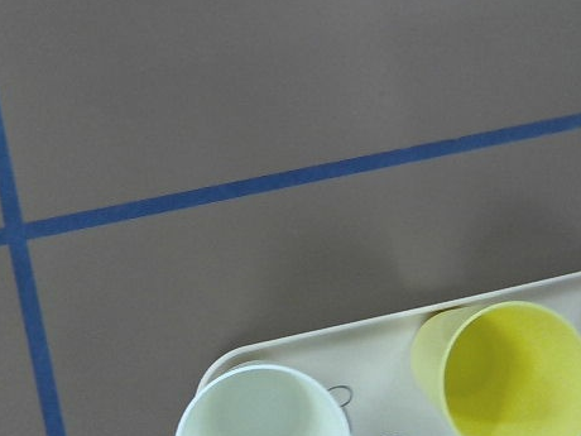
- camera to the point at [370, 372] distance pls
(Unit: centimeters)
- approx. 34.6 cm
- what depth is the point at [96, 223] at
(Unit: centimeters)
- approx. 34.5 cm
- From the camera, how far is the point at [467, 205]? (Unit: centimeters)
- approx. 36.3 cm
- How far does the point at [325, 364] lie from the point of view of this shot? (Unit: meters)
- approx. 0.345 m
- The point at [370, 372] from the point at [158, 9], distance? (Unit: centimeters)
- approx. 25.3 cm
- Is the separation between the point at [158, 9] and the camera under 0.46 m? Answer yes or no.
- yes
